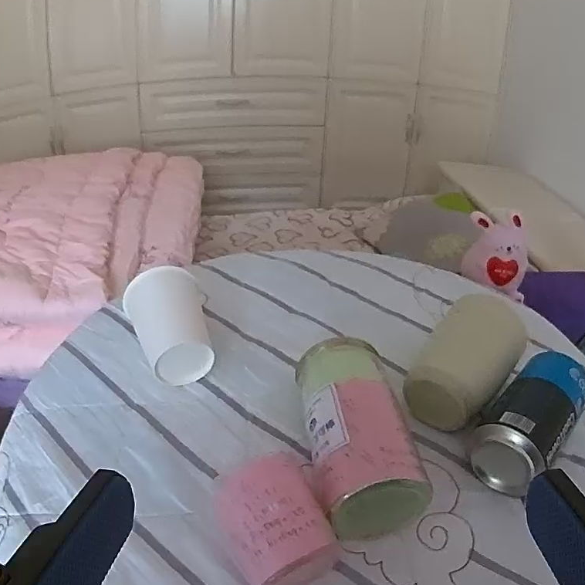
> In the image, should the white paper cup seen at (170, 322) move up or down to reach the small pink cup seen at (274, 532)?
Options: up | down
down
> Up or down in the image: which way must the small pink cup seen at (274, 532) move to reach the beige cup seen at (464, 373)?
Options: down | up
up
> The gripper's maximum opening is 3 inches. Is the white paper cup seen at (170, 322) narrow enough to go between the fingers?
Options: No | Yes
Yes
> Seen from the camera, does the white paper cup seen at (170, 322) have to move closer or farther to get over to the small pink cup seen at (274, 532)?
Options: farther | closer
closer
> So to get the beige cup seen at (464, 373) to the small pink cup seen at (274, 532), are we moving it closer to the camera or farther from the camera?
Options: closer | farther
closer
